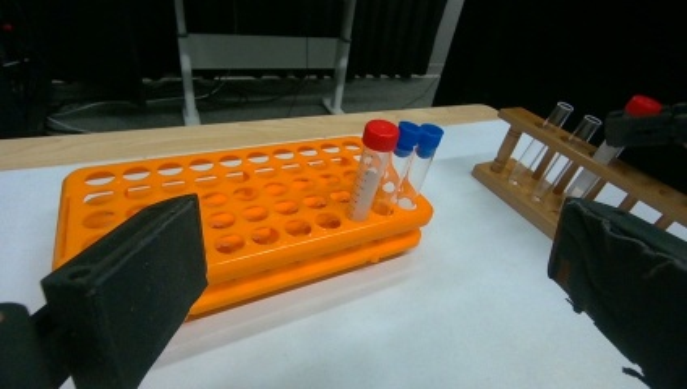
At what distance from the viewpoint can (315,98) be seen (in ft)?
6.823

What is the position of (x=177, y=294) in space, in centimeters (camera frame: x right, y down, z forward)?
(-3.5, 2.1, 7.4)

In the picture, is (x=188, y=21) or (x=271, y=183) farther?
(x=188, y=21)

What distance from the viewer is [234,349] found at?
0.211 m

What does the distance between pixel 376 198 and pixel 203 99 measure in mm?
1809

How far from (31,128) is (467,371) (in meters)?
1.623

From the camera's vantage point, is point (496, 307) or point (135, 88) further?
point (135, 88)

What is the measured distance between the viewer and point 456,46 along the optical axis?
4.754ft

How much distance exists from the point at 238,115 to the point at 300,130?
138.5cm

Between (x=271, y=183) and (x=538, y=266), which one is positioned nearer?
(x=271, y=183)

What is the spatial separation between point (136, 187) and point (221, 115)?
5.240 feet

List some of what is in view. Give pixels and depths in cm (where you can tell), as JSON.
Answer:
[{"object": "red-capped tube", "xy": [644, 104], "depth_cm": 26.9}, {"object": "orange tube rack", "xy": [206, 201]}, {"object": "wooden tube rack", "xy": [535, 177], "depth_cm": 40.4}]

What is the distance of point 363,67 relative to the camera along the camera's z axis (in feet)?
7.816

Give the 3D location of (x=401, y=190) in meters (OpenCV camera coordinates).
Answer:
(0.043, -0.003, 0.259)

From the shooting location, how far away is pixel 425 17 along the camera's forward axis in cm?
237.5

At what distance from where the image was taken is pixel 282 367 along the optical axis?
207mm

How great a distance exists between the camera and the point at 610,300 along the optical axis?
68 millimetres

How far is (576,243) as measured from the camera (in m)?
0.076
